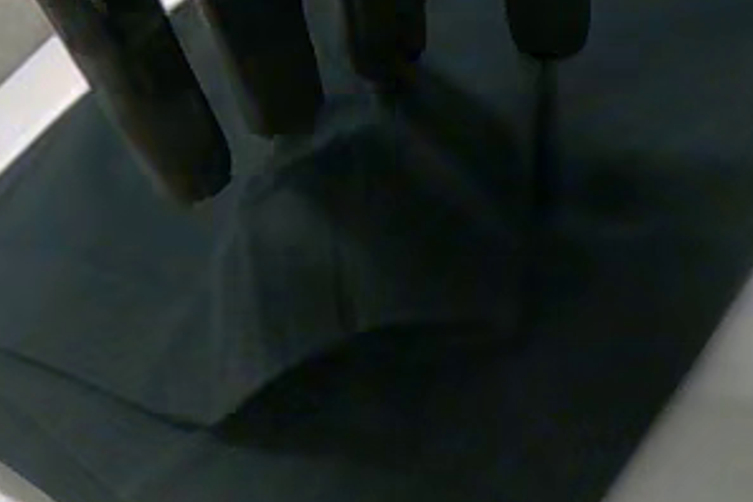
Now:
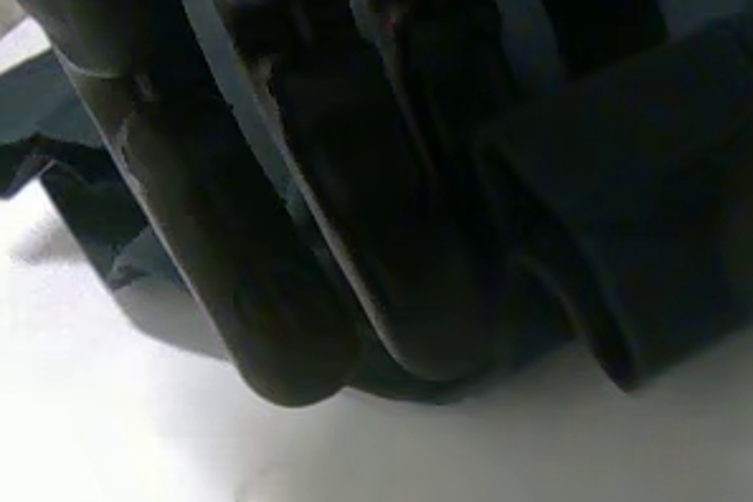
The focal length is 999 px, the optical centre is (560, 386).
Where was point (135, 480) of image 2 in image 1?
out of view
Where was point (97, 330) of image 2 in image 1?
out of view
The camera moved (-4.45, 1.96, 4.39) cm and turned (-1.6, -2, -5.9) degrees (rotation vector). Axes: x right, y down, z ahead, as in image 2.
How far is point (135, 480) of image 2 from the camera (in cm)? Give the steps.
Match in image 1: out of view, so can't triangulate
Depth ≈ 18.1 cm
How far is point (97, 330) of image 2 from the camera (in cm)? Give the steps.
Match in image 1: out of view, so can't triangulate
Depth ≈ 23.3 cm
